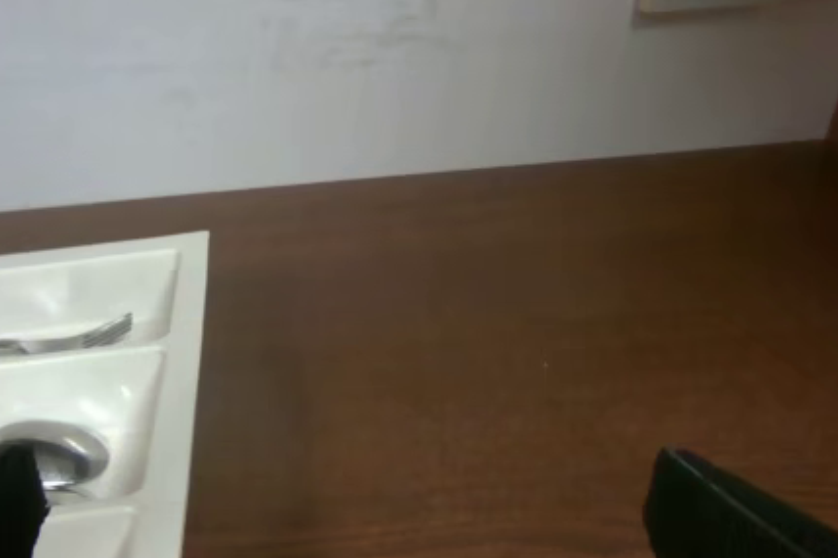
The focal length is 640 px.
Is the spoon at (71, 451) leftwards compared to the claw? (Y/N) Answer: Y
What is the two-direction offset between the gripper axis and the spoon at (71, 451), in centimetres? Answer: left 13.7 centimetres, then down 15.9 centimetres
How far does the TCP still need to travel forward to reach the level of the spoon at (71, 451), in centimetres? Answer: 17.7 centimetres
